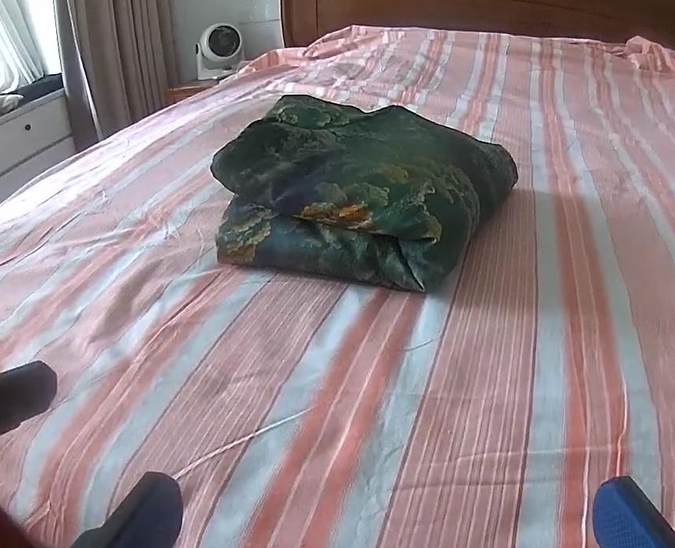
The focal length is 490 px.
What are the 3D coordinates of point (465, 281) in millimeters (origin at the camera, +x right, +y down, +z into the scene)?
(134, 7, 502)

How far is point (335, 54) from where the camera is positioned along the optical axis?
1744mm

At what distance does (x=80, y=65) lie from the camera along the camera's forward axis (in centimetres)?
182.3

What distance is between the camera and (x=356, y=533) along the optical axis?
274mm

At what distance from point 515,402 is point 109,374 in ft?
1.18

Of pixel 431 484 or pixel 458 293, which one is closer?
pixel 431 484

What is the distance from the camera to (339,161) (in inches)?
19.36

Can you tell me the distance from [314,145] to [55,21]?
200.1 centimetres

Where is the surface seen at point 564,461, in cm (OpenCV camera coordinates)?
(16.2, 13.2, 30.2)

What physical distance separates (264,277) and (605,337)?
35.9 centimetres

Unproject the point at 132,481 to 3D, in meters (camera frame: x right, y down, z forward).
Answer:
(-0.158, 0.149, 0.318)

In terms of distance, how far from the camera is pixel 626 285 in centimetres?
48.3

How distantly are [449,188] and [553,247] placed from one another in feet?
0.56

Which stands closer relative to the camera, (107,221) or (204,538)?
(204,538)

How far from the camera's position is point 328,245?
0.51m

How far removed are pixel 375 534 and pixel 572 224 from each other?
1.657ft

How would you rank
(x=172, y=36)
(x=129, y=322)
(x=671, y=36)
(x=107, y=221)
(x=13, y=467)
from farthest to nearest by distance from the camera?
(x=172, y=36) → (x=671, y=36) → (x=107, y=221) → (x=129, y=322) → (x=13, y=467)

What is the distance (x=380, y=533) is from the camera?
27.3cm

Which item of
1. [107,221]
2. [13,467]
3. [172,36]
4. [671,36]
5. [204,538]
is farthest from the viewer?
[172,36]

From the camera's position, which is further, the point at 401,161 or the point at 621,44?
the point at 621,44

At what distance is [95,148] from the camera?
112.8 cm

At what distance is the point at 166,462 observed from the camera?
33.1 cm
